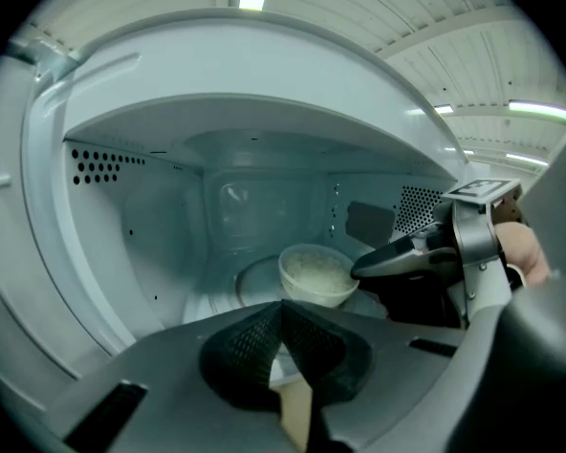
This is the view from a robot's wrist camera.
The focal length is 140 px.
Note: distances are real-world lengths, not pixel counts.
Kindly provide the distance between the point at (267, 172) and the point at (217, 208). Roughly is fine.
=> 13 centimeters.
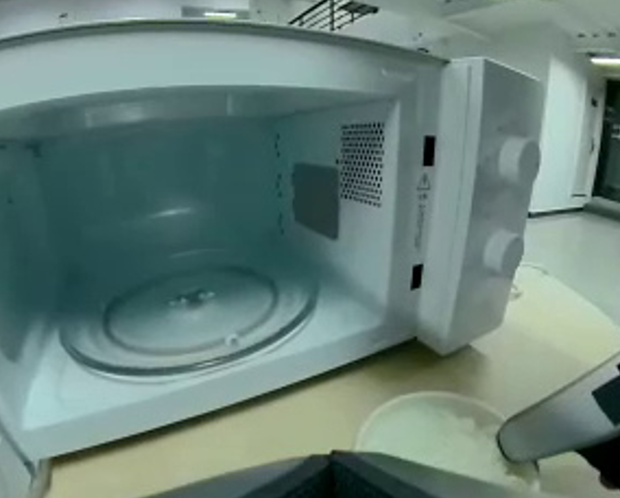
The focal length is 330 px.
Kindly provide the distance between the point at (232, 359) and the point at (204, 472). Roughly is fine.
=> 8 centimeters.
